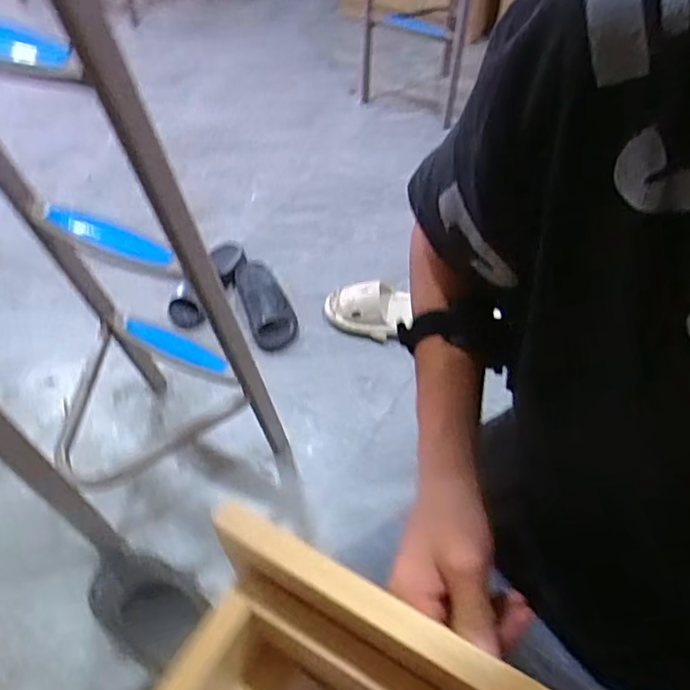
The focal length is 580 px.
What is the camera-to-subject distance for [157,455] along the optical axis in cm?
90.0

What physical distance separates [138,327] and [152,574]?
0.413 metres

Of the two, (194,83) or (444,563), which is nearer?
(444,563)

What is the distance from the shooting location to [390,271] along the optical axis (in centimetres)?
139.5

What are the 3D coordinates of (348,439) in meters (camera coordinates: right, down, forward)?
(0.008, 0.191, 1.164)

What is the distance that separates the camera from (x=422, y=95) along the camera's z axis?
1855mm

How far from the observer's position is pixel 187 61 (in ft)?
6.570

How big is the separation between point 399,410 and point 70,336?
78.0cm

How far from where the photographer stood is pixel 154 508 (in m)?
1.078

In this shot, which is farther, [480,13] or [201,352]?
[480,13]

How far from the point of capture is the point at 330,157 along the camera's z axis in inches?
65.39

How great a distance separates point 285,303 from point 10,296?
691 mm

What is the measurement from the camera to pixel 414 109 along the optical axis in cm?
177.1

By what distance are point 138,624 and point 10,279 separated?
95.7 centimetres

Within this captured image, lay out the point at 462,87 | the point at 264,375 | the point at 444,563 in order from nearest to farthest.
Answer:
the point at 444,563 < the point at 264,375 < the point at 462,87

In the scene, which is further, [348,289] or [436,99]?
[436,99]

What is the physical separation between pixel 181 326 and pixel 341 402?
0.423m

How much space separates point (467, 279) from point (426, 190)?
0.220ft

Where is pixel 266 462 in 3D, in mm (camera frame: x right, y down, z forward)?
(-154, 231, 1133)

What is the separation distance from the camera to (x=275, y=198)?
5.179 feet

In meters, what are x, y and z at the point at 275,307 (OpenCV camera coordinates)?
(-0.154, -0.084, 1.276)

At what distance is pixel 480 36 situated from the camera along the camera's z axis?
6.391 ft

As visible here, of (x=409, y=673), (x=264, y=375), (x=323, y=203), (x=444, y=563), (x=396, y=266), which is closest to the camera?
(x=409, y=673)
